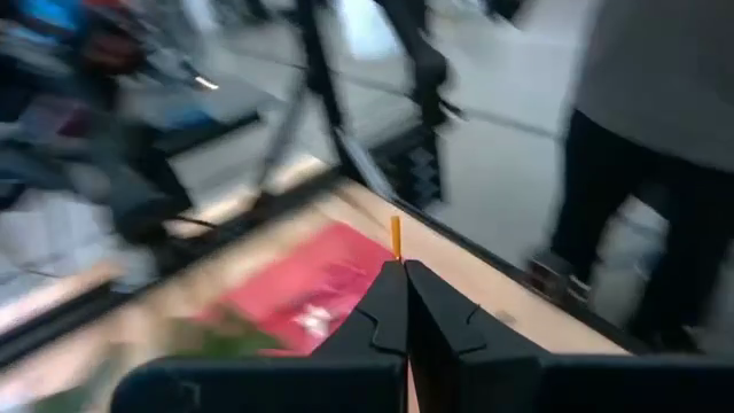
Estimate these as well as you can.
Depth of the person at (x=654, y=137) from the viewer? Answer in millimetres.

Roughly 576 mm.

The person at (x=654, y=137) from the spot at pixel (x=23, y=71), distance? Answer in millimetres.

Roughly 769 mm.

Seen from the camera, which is farther off, the spot at pixel (x=23, y=71) or the spot at pixel (x=327, y=48)?

The spot at pixel (x=327, y=48).

dist the spot at pixel (x=332, y=277) to the spot at pixel (x=469, y=130)? Answer in millimetres.

Roughly 2311 mm.

What's the depth of the spot at pixel (x=453, y=204) in this frame? Answer in millimetres.

Roughly 2004 mm.

The spot at pixel (x=233, y=375) is it farther from camera than the spot at pixel (x=469, y=130)? Return a boolean.

False

